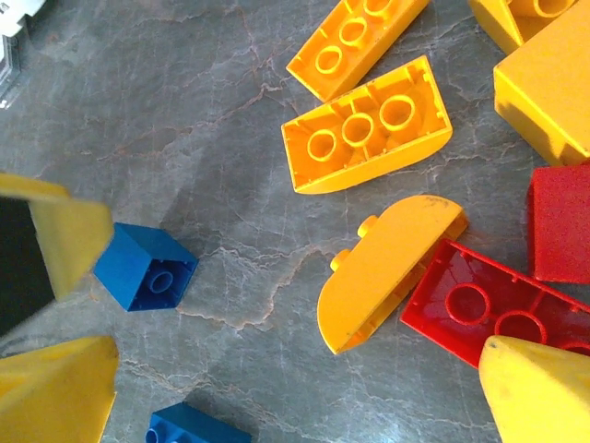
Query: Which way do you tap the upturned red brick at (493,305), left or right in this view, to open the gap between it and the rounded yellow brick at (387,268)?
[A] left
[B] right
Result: [B] right
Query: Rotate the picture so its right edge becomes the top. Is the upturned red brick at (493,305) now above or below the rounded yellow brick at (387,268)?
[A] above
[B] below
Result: [A] above
